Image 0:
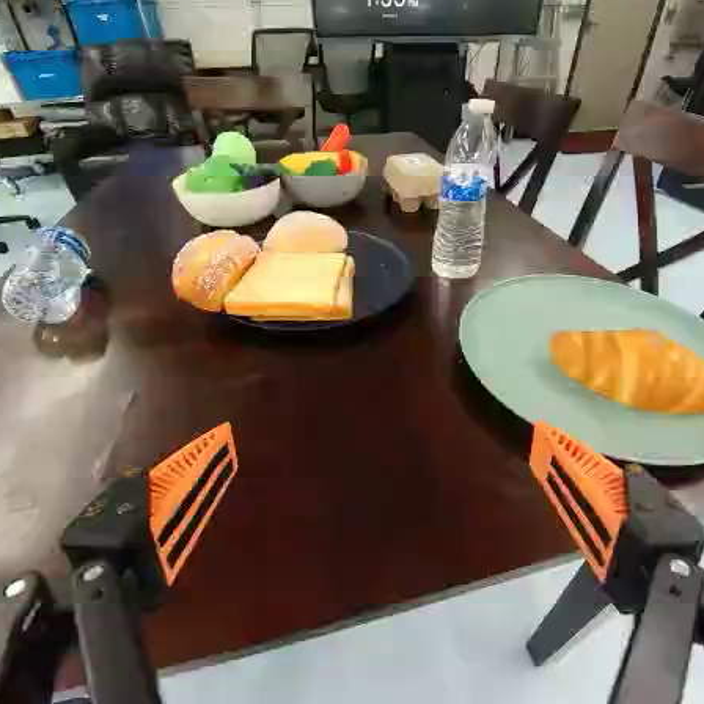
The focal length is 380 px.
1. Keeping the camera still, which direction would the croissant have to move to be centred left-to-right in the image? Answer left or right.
Left
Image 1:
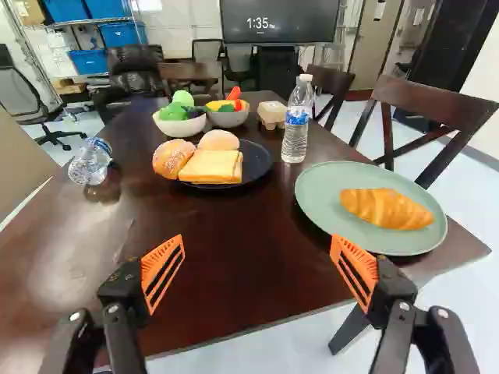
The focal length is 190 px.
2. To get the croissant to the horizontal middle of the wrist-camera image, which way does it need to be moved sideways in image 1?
Left
